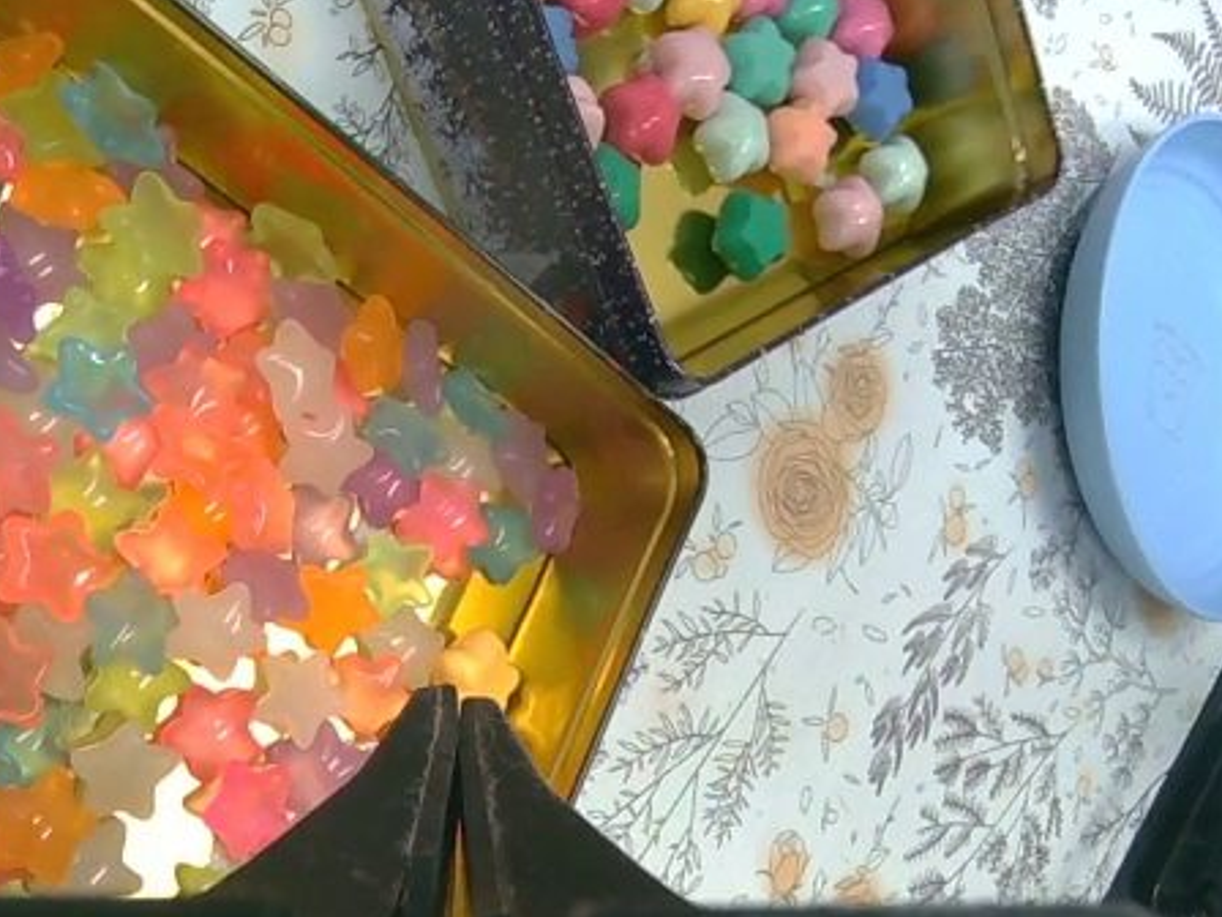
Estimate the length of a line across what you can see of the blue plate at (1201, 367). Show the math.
Real size ≈ 19.4 cm
Edges: (1201, 118), (1201, 615)
Size in the image = 615 − 118 = 497 px
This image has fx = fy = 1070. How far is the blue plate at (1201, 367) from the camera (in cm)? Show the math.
Distance from the camera = focal length × real size / size in the image = 1070 × 19.4 / 497 = 41.8 cm
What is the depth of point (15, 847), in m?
0.203
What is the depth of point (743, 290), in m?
0.307
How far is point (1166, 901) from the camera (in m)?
0.444
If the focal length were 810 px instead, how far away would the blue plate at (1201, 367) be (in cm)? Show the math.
Distance from the camera = focal length × real size / size in the image = 810 × 19.4 / 497 = 31.6 cm
